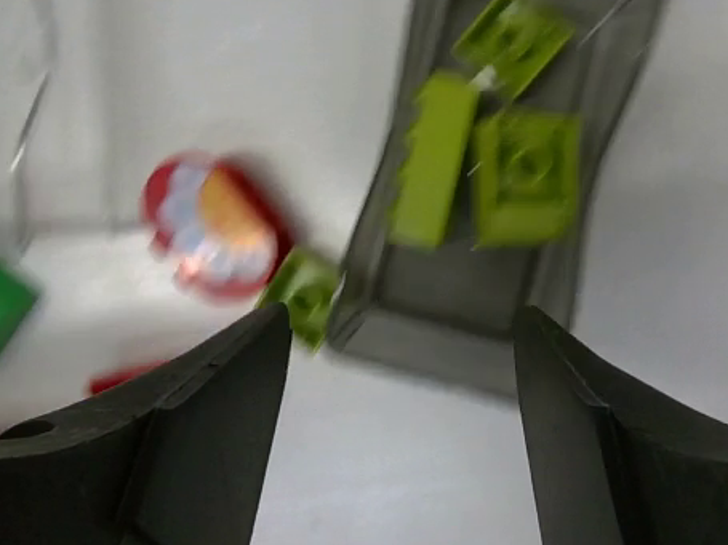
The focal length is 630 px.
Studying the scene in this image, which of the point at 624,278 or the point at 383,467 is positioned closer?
the point at 624,278

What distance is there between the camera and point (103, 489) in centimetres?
6.9

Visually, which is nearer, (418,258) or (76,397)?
(418,258)

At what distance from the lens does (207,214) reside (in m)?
0.250

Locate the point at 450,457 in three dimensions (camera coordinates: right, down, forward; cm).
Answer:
(3.9, 8.2, 28.0)

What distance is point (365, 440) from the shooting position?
28.5cm

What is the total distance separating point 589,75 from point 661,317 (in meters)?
0.107

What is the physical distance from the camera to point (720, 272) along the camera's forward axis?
253mm

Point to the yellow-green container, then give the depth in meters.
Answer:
[527,181], 0.230 meters

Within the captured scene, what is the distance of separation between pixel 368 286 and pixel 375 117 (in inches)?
2.87

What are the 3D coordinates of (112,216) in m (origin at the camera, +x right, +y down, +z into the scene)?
(-0.111, -0.025, 0.289)

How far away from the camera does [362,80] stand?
0.265 m

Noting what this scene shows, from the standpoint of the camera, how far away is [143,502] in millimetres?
78

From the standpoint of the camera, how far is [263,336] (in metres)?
0.129

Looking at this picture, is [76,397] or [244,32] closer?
[244,32]

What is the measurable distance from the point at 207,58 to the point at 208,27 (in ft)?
0.042

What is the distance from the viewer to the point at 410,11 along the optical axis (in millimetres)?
258

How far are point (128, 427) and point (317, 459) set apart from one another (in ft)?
0.720
